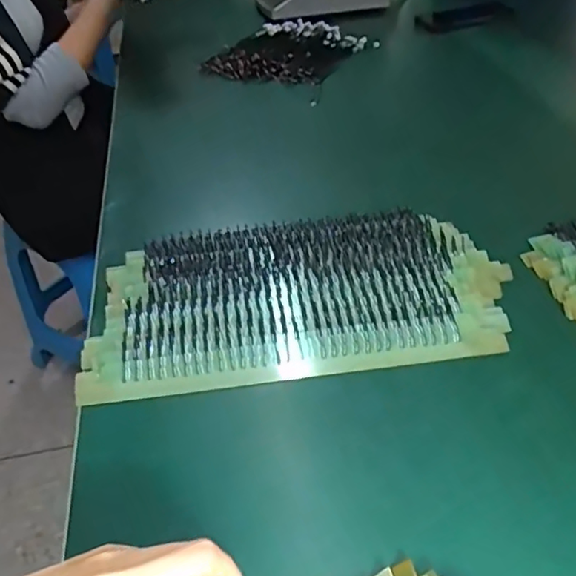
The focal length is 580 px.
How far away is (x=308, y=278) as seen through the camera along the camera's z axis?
0.480 m

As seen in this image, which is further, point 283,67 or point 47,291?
point 47,291

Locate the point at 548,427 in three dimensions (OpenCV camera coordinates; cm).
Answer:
(17.3, 9.2, 37.9)

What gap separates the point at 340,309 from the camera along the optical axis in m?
0.455

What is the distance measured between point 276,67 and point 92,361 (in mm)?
608

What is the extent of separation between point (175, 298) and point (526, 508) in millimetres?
295

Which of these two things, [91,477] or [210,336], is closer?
[91,477]

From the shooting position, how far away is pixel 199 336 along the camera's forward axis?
0.440m

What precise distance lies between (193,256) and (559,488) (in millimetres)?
332

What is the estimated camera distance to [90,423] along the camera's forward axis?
0.405m

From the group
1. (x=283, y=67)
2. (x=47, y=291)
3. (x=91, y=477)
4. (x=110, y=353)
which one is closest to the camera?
(x=91, y=477)

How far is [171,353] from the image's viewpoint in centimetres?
43.2

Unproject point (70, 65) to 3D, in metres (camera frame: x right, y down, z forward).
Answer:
(-0.333, -0.339, 0.904)

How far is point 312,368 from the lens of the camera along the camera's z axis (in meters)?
0.427

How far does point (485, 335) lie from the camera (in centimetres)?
43.6

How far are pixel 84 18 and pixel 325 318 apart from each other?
0.772 meters

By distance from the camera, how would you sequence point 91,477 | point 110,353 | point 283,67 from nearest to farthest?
point 91,477, point 110,353, point 283,67

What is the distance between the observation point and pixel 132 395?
0.415 metres

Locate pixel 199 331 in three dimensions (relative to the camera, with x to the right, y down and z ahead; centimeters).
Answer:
(-6.8, 3.4, 44.4)

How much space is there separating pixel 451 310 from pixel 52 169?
2.944 feet

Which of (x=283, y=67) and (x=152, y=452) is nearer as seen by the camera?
(x=152, y=452)

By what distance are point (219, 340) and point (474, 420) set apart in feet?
0.627

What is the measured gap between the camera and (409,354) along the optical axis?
42.9 centimetres
